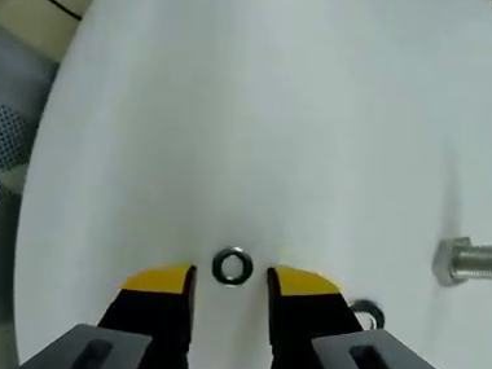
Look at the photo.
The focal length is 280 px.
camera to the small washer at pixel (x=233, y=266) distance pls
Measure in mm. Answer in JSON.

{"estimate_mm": 120}

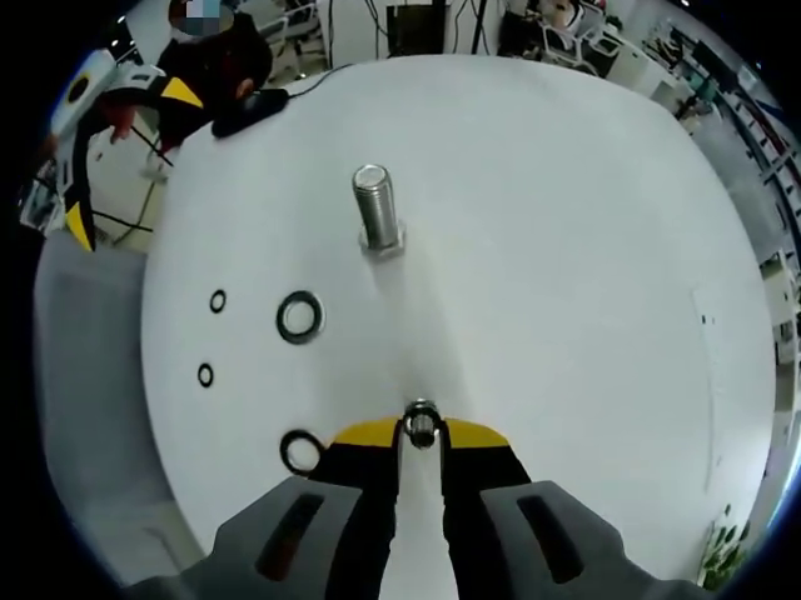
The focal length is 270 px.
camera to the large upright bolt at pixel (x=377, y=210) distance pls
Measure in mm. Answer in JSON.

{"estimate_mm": 127}

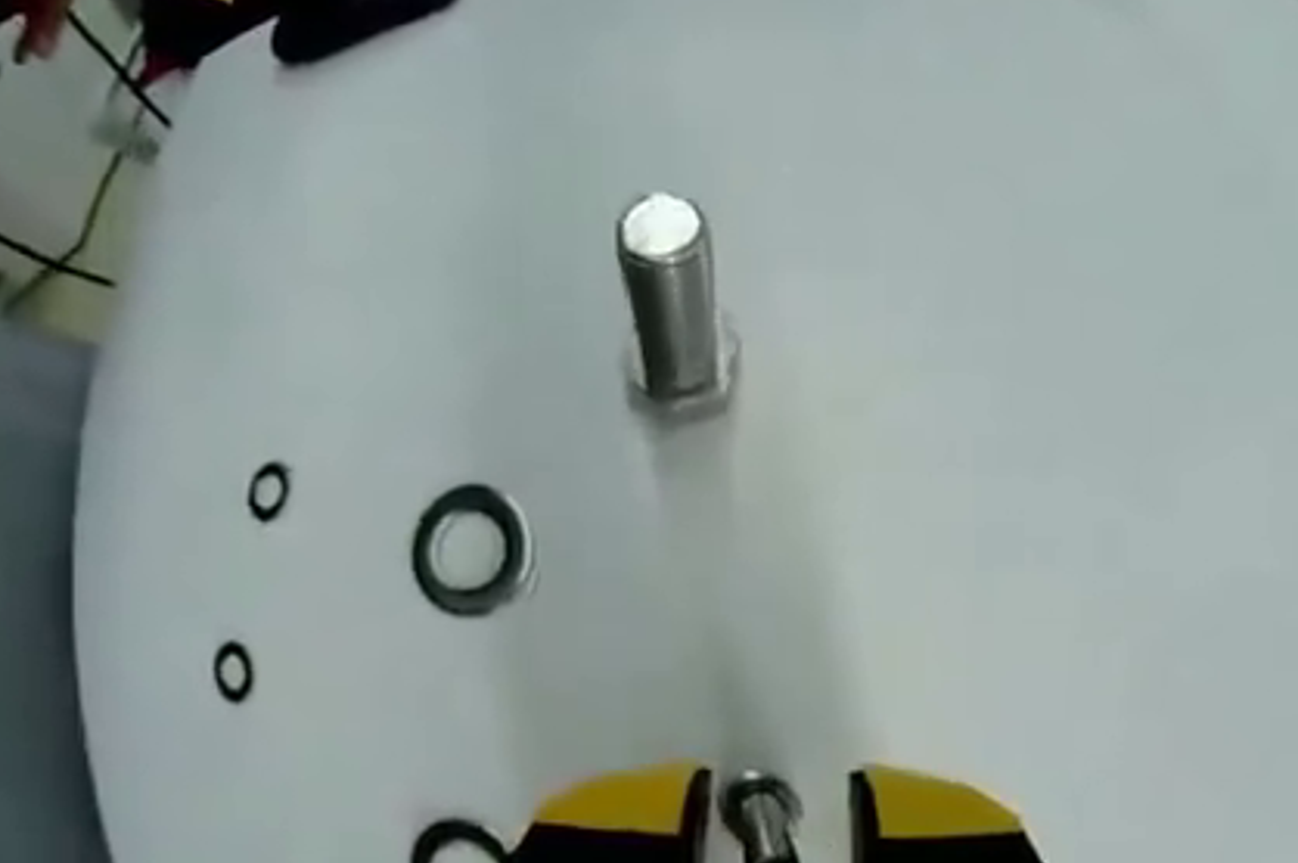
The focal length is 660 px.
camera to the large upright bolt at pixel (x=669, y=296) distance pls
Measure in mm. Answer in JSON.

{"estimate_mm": 126}

